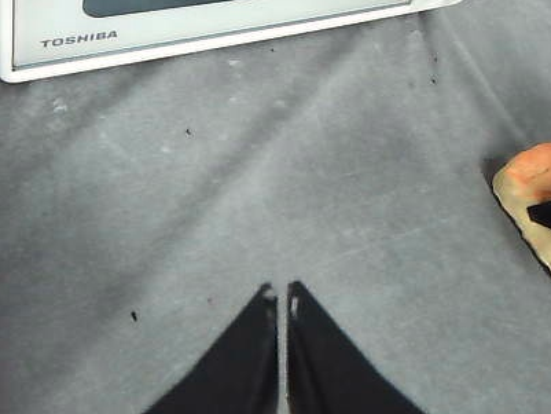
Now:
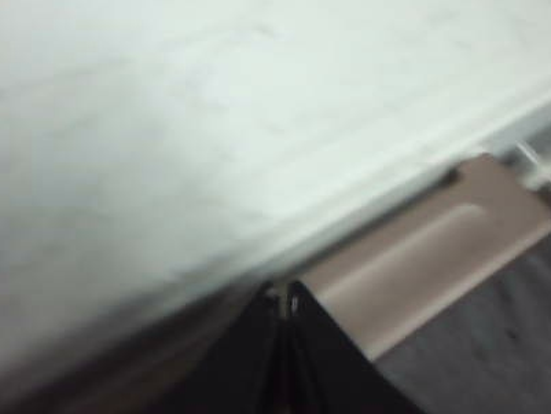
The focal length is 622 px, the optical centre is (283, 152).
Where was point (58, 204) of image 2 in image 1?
out of view
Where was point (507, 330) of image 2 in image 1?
[430, 76]
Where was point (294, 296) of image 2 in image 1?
on the gripper
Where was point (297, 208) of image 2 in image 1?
out of view
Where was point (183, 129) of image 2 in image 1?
out of view
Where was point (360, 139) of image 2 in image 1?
out of view
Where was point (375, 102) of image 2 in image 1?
out of view
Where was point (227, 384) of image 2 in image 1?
on the gripper
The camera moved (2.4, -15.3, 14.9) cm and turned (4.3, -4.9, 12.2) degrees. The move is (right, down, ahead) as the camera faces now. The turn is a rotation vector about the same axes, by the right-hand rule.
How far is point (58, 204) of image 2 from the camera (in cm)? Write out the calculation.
Match in image 1: out of view, so can't triangulate
Depth by eye ~ 12.0 cm
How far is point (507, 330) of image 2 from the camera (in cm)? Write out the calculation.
Match in image 1: (430, 76)
Lens distortion: small
Without the rotation = (430, 76) rotated by (-4.3, 4.9, -12.2) degrees = (471, 86)
Disparity in y = 86 - 330 = -244 px
Pixels from centre = 86 - 152 = -66 px
Depth = (focal length * move down - pixels from centre * move ahead) / disparity = (622 * (-15.3) - (-66) * 14.9) / (-244) = (-9516.6 - (-983.4)) / (-244) = -8533.2 / (-244) = 35.0 cm
